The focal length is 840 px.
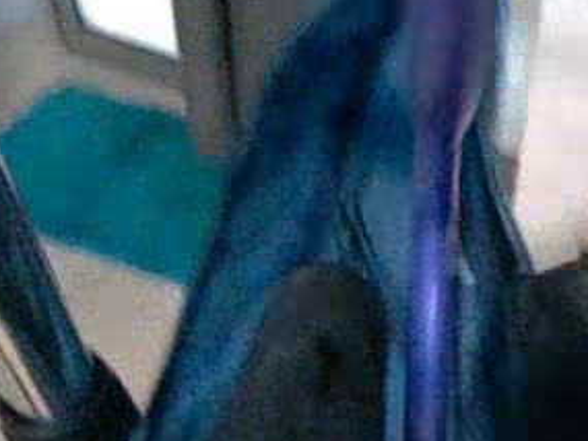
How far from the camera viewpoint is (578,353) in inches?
2.89

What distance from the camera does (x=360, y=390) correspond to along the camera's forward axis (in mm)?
72

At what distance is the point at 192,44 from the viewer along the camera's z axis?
1072mm

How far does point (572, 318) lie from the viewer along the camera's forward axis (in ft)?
0.251

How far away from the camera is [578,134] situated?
1.875 ft

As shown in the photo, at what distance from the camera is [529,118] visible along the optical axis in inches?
22.93
